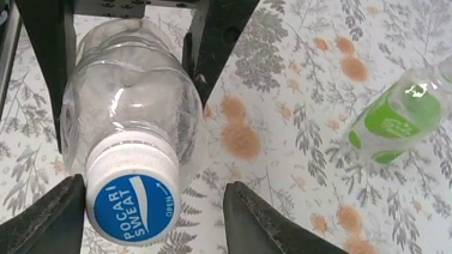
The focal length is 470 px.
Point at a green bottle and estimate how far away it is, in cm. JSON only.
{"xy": [411, 108], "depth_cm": 46.1}
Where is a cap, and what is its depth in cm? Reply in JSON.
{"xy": [131, 170], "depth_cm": 13.7}
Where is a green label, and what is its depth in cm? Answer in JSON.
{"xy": [385, 122], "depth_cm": 48.2}
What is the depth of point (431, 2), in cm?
75.6
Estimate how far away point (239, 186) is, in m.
0.139
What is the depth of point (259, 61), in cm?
59.2
